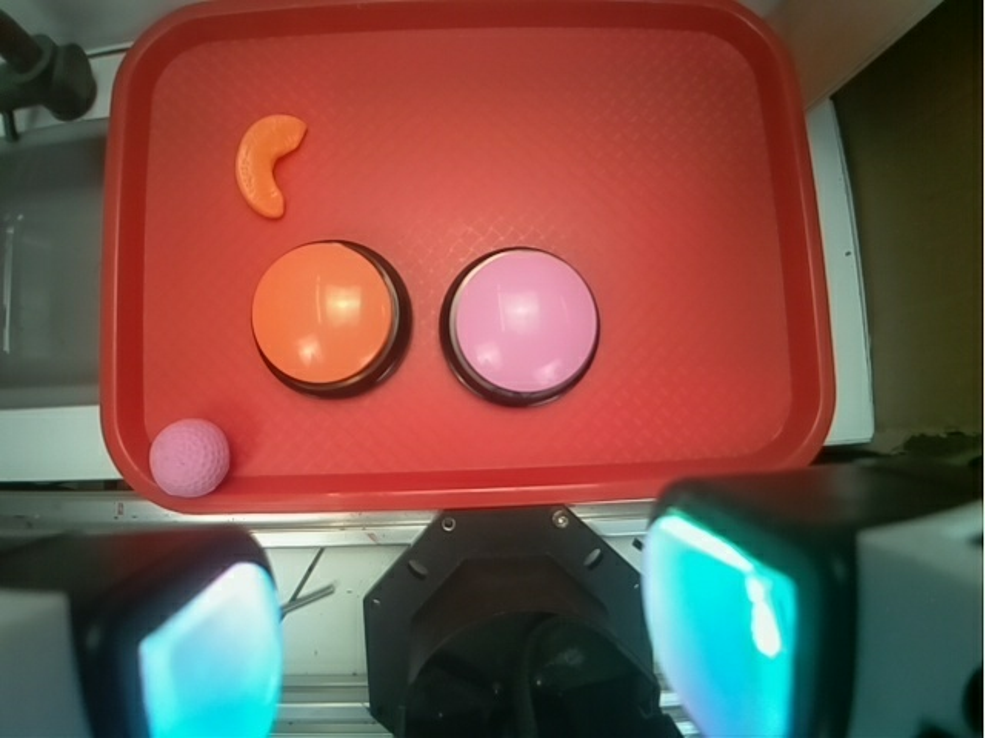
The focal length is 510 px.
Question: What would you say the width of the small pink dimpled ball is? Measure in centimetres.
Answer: 3.9cm

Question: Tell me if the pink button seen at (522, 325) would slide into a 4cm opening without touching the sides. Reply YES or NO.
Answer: NO

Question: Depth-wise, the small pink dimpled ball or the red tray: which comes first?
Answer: The small pink dimpled ball

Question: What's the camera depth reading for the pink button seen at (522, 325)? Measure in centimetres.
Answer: 25.3cm

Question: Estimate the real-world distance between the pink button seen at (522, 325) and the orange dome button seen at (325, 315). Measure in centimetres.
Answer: 9.7cm

